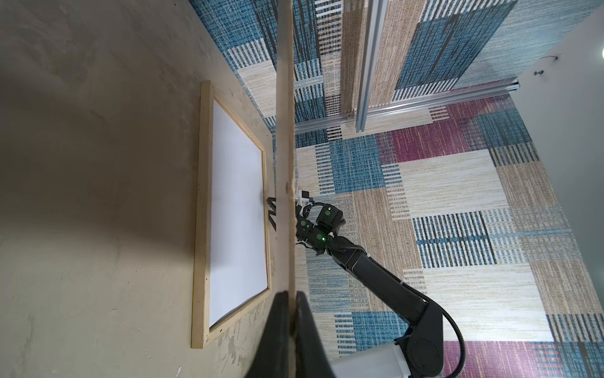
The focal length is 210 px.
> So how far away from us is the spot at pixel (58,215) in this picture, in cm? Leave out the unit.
18.0
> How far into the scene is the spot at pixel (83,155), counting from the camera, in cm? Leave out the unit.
20.5
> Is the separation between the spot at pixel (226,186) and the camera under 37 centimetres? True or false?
false
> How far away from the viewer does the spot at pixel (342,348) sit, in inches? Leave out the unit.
27.6
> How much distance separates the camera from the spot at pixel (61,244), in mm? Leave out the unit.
180
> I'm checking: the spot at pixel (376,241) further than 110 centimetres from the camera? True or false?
false
